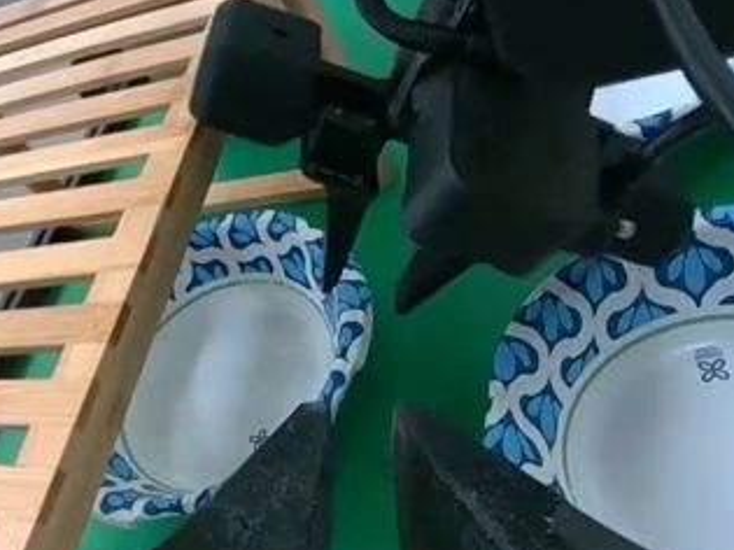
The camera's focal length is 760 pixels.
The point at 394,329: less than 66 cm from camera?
Yes.
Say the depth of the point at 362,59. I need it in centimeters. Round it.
Roughly 56 cm.
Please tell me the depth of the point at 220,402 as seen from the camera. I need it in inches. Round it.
Roughly 16 in.
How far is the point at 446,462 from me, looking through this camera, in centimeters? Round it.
Roughly 8 cm.
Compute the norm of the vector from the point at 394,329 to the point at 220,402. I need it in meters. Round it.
Roughly 0.10 m.
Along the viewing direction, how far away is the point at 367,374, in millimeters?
Roughly 381 mm.
